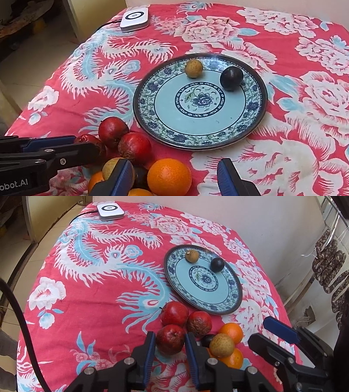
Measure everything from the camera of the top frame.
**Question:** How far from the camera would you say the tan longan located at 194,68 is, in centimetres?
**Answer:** 24.7 centimetres

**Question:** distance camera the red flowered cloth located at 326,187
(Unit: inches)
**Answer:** 5.6 inches

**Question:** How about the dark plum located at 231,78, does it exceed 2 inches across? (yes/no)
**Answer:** no

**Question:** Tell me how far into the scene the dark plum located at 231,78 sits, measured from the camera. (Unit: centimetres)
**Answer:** 22.2 centimetres

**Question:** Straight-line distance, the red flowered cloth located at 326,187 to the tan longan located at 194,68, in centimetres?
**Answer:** 19.8 centimetres

